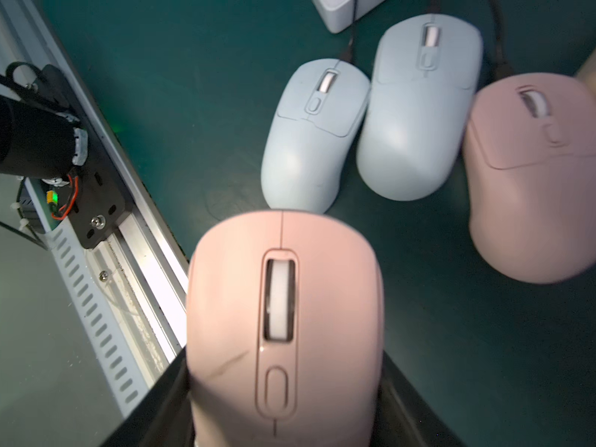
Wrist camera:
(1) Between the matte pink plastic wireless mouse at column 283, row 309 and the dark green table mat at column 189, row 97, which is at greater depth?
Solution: The dark green table mat.
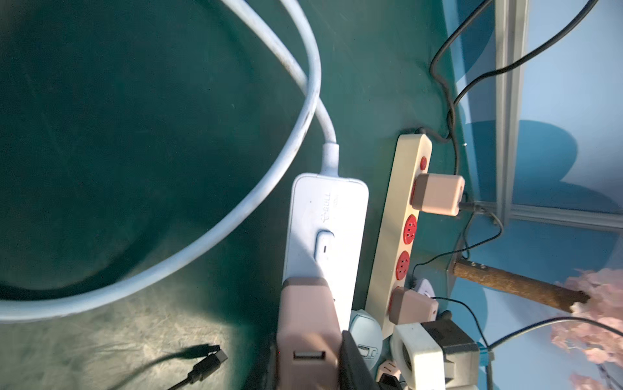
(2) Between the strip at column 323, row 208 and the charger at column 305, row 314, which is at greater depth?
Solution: The strip.
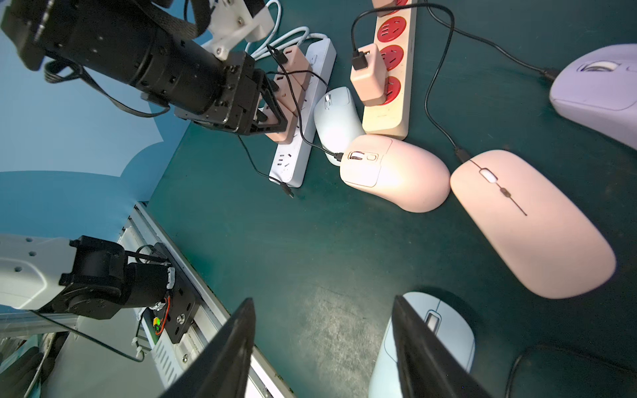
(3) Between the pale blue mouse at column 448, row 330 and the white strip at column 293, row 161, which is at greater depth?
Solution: The white strip.
